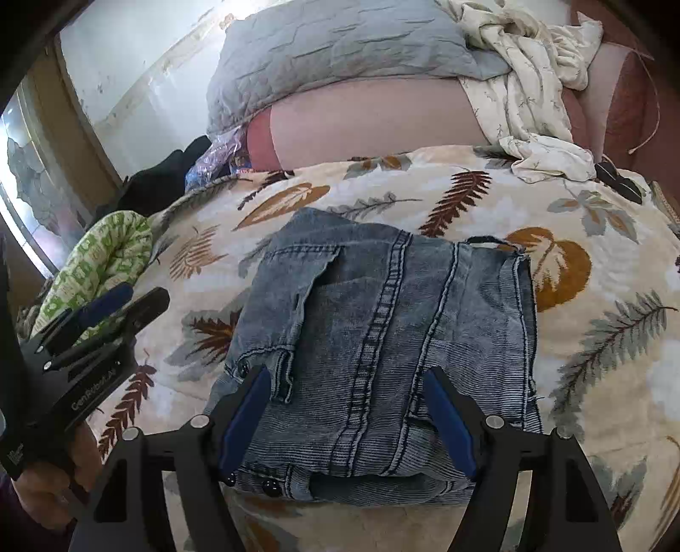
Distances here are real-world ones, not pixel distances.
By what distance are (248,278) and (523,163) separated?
0.45 m

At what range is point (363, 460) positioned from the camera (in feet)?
0.32

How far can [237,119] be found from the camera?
475mm

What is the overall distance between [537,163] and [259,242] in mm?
454

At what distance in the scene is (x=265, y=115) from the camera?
46.7 centimetres

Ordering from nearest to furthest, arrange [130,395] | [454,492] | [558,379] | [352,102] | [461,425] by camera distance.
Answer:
[461,425], [454,492], [558,379], [130,395], [352,102]

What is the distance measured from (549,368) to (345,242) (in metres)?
0.19

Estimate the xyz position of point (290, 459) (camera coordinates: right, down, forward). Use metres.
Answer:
(-0.025, 0.075, 0.104)

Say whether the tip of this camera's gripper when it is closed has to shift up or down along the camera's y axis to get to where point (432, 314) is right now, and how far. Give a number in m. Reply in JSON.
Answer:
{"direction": "up", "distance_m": 0.027}

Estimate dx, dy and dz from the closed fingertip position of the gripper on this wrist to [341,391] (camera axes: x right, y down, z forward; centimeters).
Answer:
(-0.2, 1.2, 0.2)

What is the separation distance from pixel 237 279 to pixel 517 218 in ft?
1.20

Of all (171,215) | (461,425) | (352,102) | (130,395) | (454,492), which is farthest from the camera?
(171,215)

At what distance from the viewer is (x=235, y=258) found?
35.5 centimetres

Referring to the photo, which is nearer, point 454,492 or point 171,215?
point 454,492

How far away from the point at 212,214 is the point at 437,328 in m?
0.53

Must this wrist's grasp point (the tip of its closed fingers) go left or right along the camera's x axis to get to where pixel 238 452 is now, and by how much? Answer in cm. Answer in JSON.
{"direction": "left", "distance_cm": 3.5}

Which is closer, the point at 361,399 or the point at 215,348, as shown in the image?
the point at 361,399

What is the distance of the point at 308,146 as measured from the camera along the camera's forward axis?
472mm

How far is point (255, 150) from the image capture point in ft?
1.70

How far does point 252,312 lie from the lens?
0.19 meters

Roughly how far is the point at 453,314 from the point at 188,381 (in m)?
0.26

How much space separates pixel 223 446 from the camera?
0.06 m

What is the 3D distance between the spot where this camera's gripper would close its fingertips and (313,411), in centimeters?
3.0

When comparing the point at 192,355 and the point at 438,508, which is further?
the point at 192,355

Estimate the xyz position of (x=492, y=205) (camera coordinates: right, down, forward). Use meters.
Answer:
(0.192, -0.121, 0.283)

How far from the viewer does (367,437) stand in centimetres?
10.6

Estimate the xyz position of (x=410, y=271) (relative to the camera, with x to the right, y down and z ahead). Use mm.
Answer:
(45, -19, 172)
